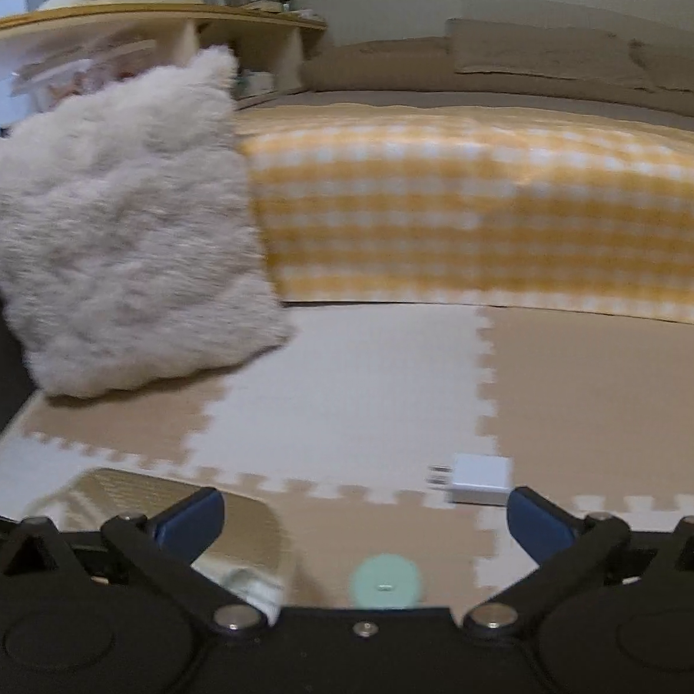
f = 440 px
At what distance from the camera does the white charger near x=475, y=479 appear? Roughly 319 millimetres.
Set the gripper width for the white charger near x=475, y=479: how wide is it? Roughly 39 millimetres.
